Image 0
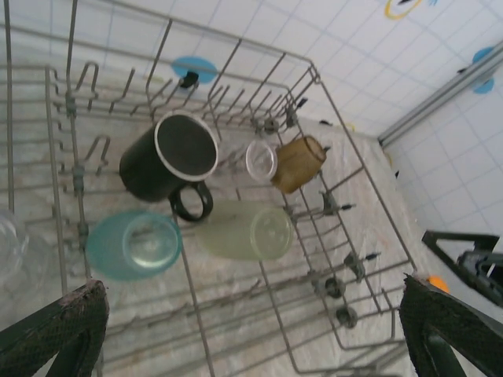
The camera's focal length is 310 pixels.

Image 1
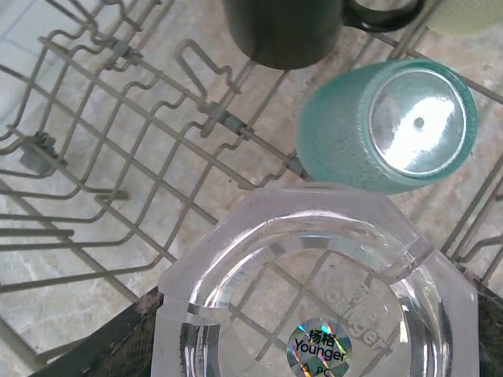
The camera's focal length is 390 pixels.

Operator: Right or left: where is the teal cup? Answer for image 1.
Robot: Right
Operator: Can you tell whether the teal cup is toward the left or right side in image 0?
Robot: Left
